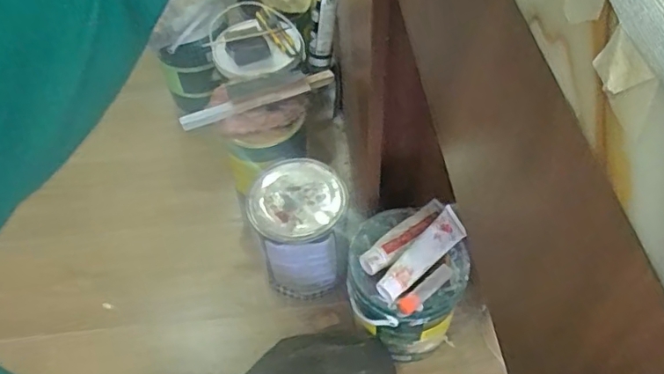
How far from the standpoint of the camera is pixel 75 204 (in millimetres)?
1115

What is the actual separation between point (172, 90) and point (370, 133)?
0.554 m

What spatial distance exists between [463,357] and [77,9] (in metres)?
0.826

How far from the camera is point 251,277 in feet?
3.290

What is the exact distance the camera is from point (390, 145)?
1020mm

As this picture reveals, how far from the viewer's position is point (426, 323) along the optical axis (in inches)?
30.80

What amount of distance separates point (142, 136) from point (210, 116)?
14.17 inches

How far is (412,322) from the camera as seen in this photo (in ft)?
2.468

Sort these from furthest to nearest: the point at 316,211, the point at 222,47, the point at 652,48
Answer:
1. the point at 222,47
2. the point at 316,211
3. the point at 652,48

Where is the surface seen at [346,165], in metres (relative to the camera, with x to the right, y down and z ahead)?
(0.032, -0.047, 1.159)

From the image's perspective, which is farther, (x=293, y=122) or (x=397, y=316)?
(x=293, y=122)

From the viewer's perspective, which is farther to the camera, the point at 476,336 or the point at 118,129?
the point at 118,129

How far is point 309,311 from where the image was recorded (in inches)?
37.90

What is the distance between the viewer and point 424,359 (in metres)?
0.909

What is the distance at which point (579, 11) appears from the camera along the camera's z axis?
0.626ft

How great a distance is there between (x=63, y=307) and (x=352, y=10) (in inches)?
30.64

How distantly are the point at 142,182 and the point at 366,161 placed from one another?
1.709ft

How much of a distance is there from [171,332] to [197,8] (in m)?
0.598

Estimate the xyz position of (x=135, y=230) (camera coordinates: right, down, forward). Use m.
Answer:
(-0.392, 0.086, 1.093)

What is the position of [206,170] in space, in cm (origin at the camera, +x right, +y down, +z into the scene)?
(-27.0, -3.6, 117.0)

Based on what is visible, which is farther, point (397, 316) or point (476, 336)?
point (476, 336)

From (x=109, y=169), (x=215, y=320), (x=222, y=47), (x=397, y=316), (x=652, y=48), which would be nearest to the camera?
(x=652, y=48)

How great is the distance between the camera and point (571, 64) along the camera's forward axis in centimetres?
20.3
